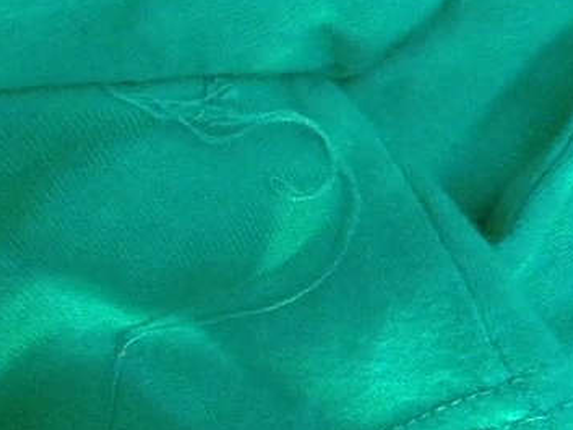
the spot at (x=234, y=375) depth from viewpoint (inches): 3.6
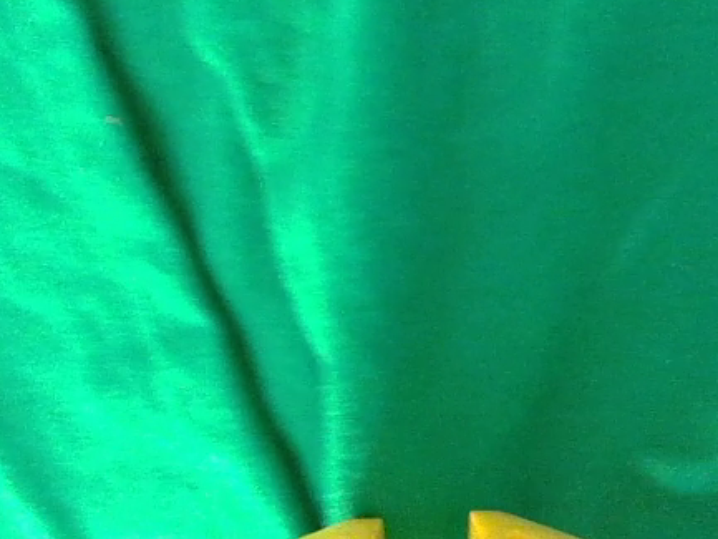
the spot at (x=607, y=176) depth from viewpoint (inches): 3.3
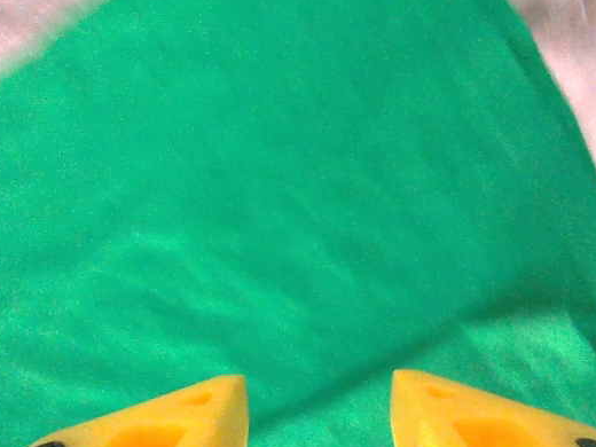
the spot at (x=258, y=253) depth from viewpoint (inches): 7.9
